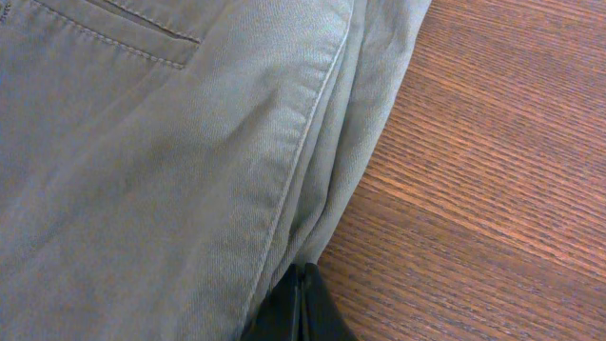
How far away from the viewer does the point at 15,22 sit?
0.497 ft

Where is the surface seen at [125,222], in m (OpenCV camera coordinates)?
(-0.070, 0.020, 0.122)

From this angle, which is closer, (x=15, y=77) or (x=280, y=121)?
(x=280, y=121)

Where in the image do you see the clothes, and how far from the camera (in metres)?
(162,180), 0.125 metres

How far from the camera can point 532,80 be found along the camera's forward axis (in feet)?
0.479

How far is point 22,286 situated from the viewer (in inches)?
4.50

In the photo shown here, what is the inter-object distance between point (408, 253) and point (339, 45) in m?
0.092

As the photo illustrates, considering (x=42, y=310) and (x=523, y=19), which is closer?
(x=42, y=310)

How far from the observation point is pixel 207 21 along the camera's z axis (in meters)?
0.151

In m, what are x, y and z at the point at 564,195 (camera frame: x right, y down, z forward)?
(0.108, 0.010, 0.126)

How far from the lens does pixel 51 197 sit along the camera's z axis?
125 mm

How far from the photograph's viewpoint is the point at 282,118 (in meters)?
0.125

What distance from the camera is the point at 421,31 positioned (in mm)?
156

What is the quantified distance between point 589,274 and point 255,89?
149mm

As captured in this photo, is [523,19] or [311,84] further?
[523,19]

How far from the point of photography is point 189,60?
14.3cm

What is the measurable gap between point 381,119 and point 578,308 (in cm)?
10.0
